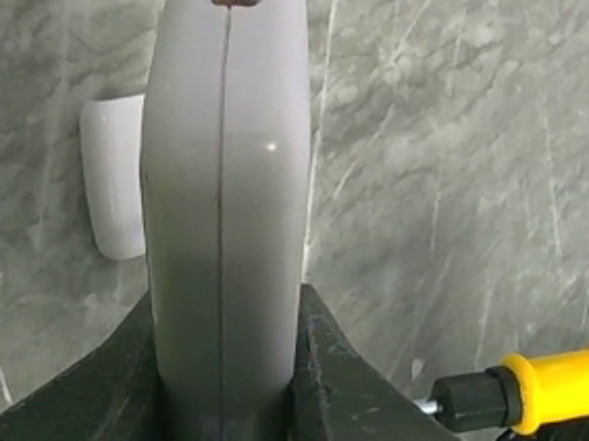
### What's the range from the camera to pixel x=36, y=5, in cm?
22.1 centimetres

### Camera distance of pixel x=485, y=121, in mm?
368 millimetres

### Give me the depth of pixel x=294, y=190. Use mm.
81 millimetres

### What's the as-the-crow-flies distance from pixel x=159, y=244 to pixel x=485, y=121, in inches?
12.0 inches

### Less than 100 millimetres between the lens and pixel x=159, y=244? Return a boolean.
true

